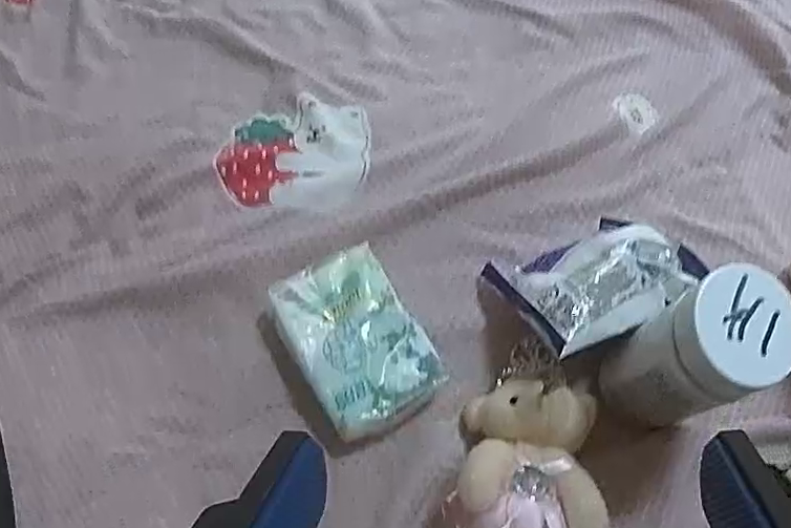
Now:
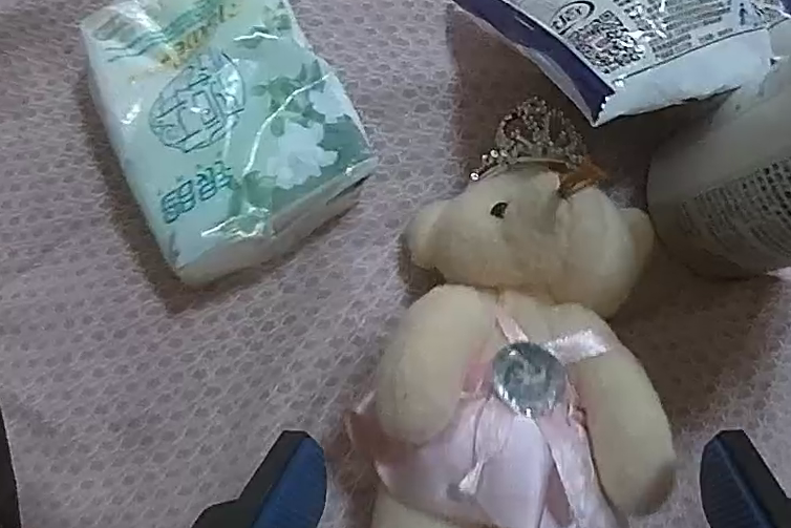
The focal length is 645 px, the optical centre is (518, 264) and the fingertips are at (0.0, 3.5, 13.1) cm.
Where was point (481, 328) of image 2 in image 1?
[507, 459]
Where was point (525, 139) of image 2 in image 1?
[525, 360]
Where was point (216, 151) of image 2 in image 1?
[363, 372]
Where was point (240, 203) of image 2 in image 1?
[378, 400]
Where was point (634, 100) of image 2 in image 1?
[580, 342]
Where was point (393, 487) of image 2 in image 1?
out of view
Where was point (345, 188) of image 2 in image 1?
[431, 391]
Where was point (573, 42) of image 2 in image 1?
[547, 314]
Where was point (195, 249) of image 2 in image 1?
[355, 424]
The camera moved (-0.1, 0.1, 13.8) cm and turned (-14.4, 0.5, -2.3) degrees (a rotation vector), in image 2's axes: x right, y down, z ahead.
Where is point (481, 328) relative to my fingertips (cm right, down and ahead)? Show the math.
Match in image 1: (507, 459)
Lens distortion: too large to triangulate
Depth ~ 12.7 cm
Right of the camera = (x - centre x) * depth / focal length = (481 - 518) * 12.7 / 645 = -0.7 cm
Down from the camera = (y - centre y) * depth / focal length = (328 - 264) * 12.7 / 645 = 1.3 cm
From the fingertips = (right, down, depth) - fingertips = (-0.7, 1.3, 12.7) - (0.0, 3.5, 13.1) = (-0.7, -2.2, -0.4) cm
Would closing now pinch that exact spot? no
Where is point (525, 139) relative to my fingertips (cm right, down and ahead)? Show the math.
Match in image 1: (525, 360)
Lens distortion: too large to triangulate
Depth ~ 16.1 cm
Right of the camera = (x - centre x) * depth / focal length = (525 - 518) * 16.1 / 645 = 0.2 cm
Down from the camera = (y - centre y) * depth / focal length = (139 - 264) * 16.1 / 645 = -3.1 cm
From the fingertips = (right, down, depth) - fingertips = (0.2, -3.1, 16.1) - (0.0, 3.5, 13.1) = (0.2, -6.6, 3.0) cm
Would closing now pinch that exact spot? no
